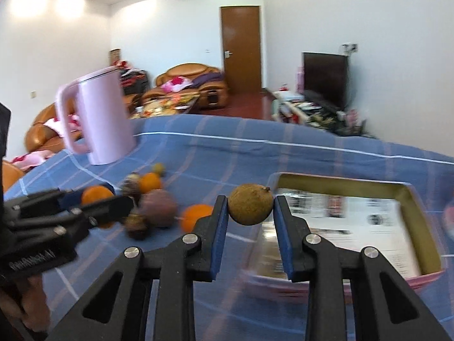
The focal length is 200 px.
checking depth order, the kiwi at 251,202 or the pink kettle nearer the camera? the kiwi
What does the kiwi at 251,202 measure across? 2.5 centimetres
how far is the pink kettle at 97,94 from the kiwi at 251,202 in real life 41.7 centimetres
